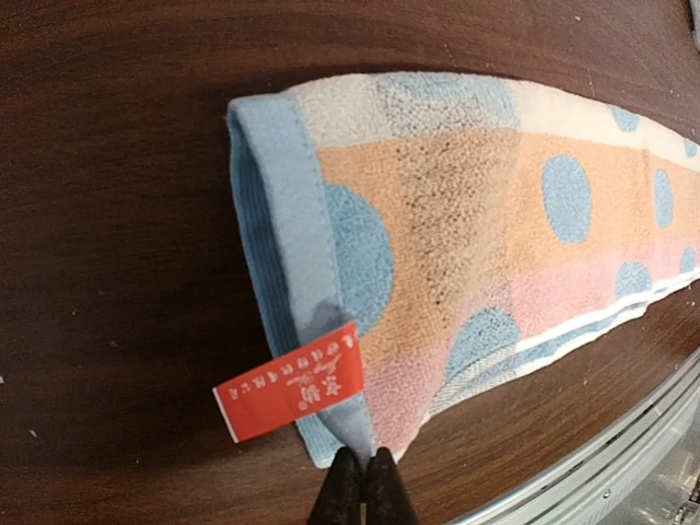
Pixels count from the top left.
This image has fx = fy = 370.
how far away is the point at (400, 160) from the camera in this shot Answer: About 107 millimeters
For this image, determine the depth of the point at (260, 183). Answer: About 90 millimeters
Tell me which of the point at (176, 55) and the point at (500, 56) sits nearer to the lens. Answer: The point at (176, 55)
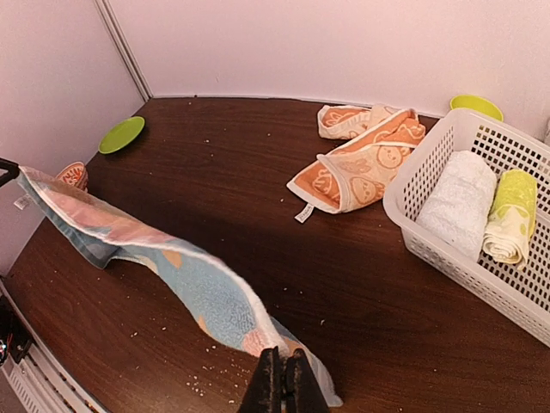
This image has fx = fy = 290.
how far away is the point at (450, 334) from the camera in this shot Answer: About 288 millimeters
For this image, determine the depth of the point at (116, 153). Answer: About 673 millimeters
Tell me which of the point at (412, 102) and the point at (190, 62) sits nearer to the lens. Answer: The point at (412, 102)
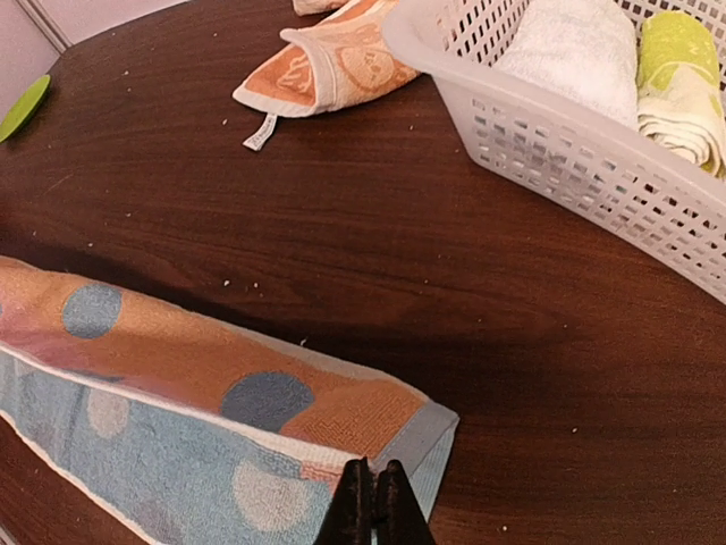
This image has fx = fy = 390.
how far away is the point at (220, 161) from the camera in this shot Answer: About 277 millimeters
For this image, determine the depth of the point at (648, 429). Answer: About 154 millimeters
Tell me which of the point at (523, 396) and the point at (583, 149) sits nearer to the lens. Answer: The point at (583, 149)
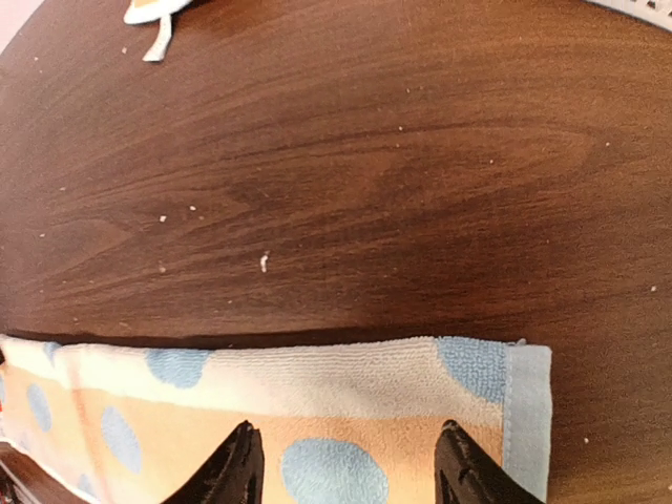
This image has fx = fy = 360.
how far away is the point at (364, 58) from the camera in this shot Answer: About 136 millimeters
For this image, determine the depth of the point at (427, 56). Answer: About 127 millimeters
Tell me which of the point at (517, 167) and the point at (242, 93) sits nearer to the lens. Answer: The point at (517, 167)
